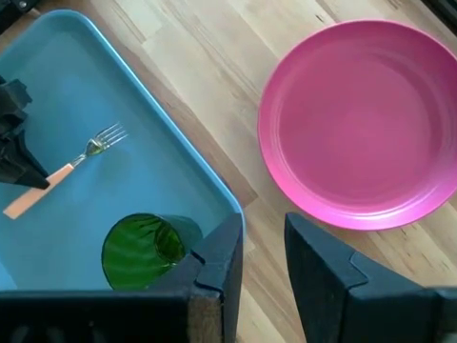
[request] In the camera's view, shifting the gripper which way, right or left, would narrow the sideways gap to the orange-tan handle?
[reply] left
[request] To nudge the orange-tan handle with the gripper, which way should the gripper head, left or right, from the camera's view?
[reply] left
